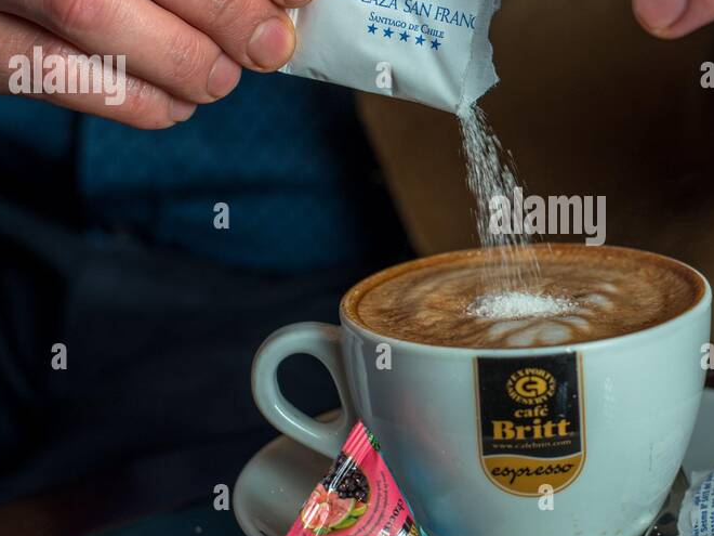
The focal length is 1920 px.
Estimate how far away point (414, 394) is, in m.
0.472
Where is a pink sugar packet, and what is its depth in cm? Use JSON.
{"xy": [366, 523], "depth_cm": 46.5}
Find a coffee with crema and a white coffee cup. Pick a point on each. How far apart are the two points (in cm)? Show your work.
Coffee with crema: at (531, 310), depth ~ 49.7 cm
White coffee cup: at (491, 425), depth ~ 46.3 cm
Gap across the image ~ 2.9 cm
Depth gap = 49.7 - 46.3 = 3.4 cm
Straight-line distance = sqrt(gap across the image**2 + depth gap**2) = sqrt(2.9**2 + 3.4**2) = 4.5 cm
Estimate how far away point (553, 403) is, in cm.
45.8
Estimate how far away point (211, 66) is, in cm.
50.8
